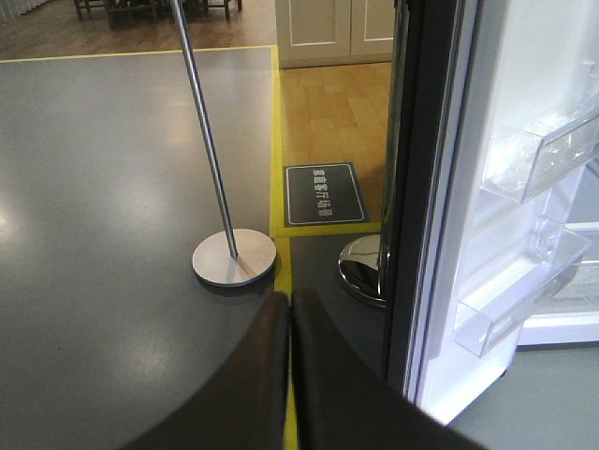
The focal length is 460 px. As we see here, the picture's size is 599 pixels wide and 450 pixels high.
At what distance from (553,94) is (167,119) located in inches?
88.23

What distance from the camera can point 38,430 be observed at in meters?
1.073

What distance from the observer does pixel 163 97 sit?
287.4cm

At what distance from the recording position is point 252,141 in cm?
227.1

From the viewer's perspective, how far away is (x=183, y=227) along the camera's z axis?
5.590ft

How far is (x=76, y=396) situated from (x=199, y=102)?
30.87 inches

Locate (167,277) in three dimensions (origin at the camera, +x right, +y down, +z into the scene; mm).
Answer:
(-386, 233, 1477)

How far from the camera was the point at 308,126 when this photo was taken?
2.376 metres

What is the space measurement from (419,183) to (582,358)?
0.875 meters

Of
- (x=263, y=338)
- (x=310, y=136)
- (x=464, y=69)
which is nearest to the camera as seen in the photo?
(x=263, y=338)

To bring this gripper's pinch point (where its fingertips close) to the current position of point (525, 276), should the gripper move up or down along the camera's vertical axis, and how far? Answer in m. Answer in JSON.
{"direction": "down", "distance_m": 0.090}

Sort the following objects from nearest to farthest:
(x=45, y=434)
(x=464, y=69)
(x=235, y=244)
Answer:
(x=464, y=69) → (x=45, y=434) → (x=235, y=244)

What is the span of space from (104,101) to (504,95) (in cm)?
276.3

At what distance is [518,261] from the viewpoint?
2.599 ft

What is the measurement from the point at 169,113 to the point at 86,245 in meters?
1.185

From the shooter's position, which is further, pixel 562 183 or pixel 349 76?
pixel 349 76

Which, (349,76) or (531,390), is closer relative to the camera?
(531,390)

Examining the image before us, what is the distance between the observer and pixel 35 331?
1334 mm

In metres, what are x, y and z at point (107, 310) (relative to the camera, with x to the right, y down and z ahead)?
(-0.536, 0.313, 1.379)

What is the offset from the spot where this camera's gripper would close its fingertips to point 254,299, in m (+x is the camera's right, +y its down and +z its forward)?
(-0.101, 0.249, 1.245)

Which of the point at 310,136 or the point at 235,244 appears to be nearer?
the point at 235,244

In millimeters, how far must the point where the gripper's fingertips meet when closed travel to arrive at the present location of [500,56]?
433

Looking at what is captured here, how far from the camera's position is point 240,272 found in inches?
56.11

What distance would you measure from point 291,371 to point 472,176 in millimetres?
477

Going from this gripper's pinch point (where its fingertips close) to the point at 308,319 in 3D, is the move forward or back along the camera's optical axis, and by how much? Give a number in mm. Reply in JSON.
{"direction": "back", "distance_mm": 22}

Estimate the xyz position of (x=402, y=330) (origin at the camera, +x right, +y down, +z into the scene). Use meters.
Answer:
(0.175, 0.192, 0.709)

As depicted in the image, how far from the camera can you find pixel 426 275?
62.0cm
